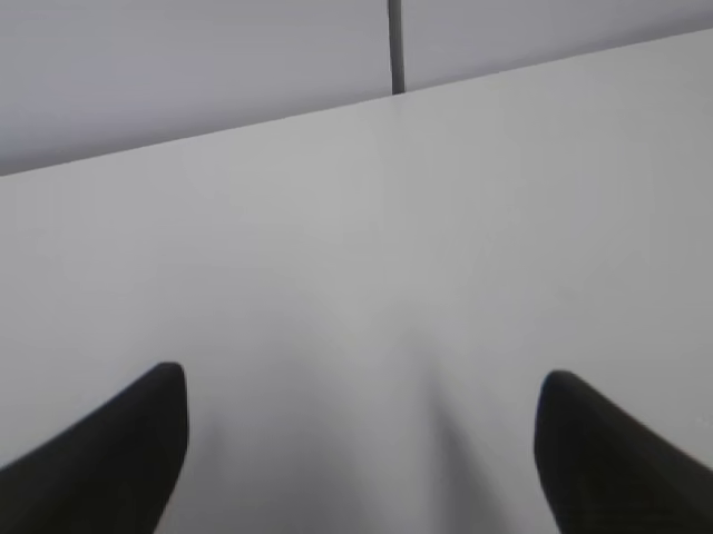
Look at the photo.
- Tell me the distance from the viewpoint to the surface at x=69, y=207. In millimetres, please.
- Roughly 321 millimetres.
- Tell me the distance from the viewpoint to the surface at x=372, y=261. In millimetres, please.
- Roughly 271 millimetres.
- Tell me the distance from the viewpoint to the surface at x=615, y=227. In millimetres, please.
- Roughly 274 millimetres.
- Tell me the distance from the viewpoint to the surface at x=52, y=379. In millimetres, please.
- Roughly 239 millimetres.
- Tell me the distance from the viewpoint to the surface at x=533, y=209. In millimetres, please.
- Roughly 288 millimetres.
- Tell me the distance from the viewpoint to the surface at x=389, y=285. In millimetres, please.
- Roughly 260 millimetres.
